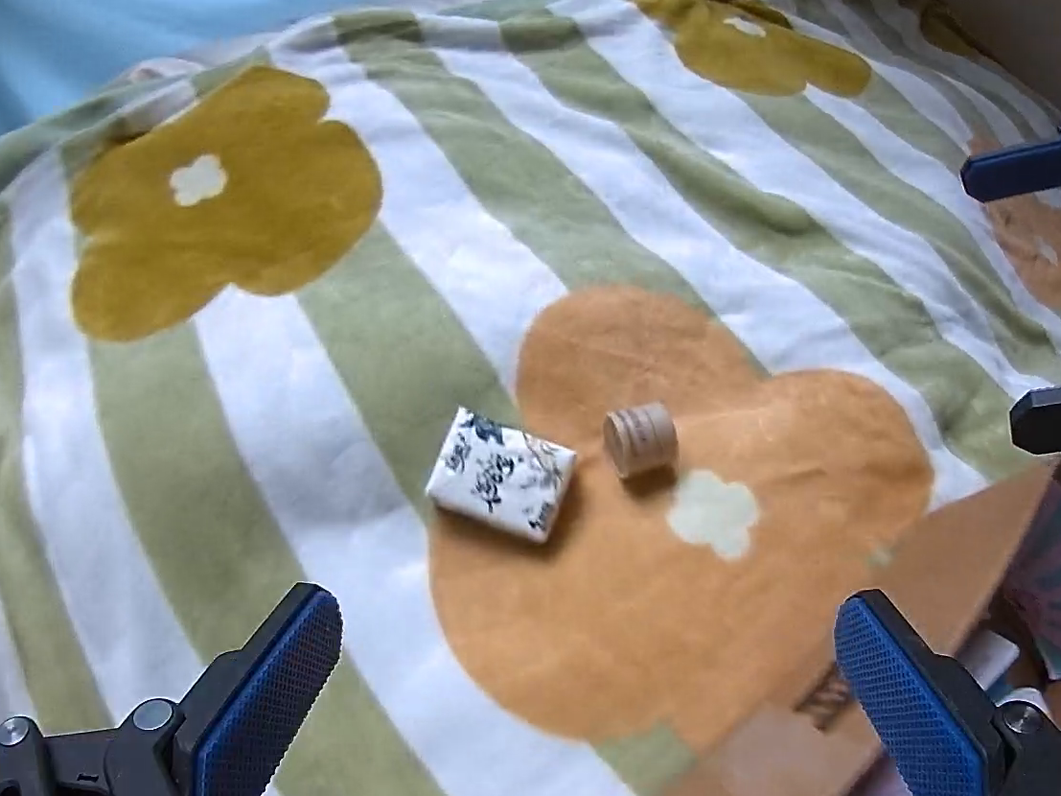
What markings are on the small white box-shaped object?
It has dark, ink-like lettering and plant-like designs on a white background.
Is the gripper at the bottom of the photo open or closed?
open
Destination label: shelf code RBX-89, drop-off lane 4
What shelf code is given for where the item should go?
The shelf code is RBX-89.
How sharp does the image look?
slightly soft and blurry
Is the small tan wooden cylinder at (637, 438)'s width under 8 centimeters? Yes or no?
yes
